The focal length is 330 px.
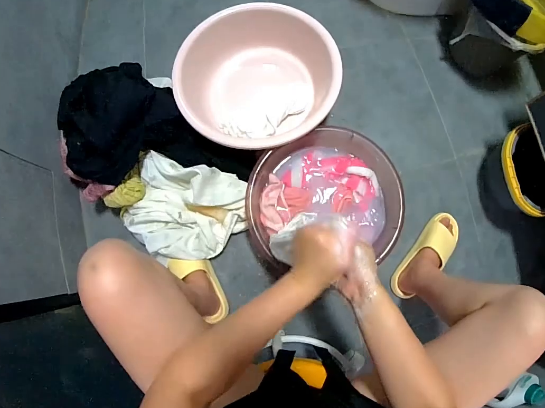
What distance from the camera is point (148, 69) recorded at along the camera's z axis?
836 millimetres

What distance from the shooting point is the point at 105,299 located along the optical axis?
0.34m

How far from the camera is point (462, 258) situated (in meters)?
0.83

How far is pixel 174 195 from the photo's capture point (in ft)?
2.39

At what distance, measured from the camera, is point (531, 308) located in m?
0.31

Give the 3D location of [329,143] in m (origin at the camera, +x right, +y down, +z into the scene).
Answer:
(0.135, -0.143, 0.755)

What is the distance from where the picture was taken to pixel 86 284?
0.33 metres

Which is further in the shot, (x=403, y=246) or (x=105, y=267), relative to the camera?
(x=403, y=246)

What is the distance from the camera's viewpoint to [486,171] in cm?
78.3

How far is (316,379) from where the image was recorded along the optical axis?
0.53m

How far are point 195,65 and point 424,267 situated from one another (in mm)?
723

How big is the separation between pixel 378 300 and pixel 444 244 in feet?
1.47

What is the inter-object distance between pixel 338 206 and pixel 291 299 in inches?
15.58

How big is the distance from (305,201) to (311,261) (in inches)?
13.97

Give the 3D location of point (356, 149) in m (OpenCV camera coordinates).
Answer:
(0.195, -0.128, 0.738)

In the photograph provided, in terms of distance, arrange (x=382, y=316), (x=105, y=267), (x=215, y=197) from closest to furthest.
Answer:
(x=105, y=267)
(x=382, y=316)
(x=215, y=197)

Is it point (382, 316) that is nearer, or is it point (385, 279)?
point (382, 316)

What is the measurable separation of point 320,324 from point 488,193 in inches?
23.37

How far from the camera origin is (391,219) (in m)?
0.70

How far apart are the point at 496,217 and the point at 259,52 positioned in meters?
0.80

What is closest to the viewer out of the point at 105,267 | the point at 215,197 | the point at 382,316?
the point at 105,267

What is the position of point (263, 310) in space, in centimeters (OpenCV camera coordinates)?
(-1.3, 12.7, 37.4)
